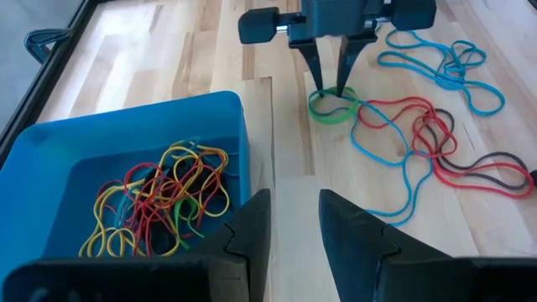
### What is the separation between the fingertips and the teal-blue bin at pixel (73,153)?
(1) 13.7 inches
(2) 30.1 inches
(1) 13.7 inches

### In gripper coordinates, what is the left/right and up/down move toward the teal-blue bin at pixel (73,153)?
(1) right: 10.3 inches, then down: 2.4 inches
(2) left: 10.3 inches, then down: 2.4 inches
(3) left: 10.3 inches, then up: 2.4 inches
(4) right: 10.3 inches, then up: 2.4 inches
(2) left: 10.3 inches, then down: 2.4 inches

